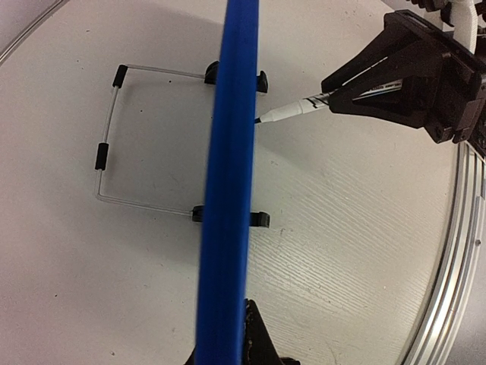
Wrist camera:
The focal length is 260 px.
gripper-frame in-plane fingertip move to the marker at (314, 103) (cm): 5 right / 6 up
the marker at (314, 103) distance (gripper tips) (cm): 13
